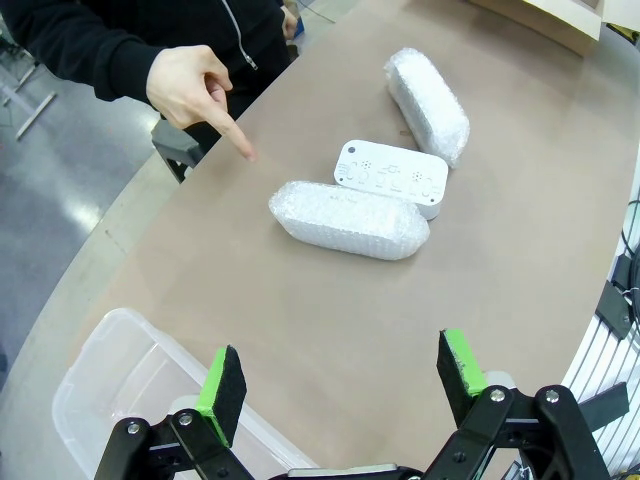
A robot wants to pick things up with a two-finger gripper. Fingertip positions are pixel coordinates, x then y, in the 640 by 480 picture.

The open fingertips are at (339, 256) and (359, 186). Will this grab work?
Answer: Yes

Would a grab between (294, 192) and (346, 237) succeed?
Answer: No

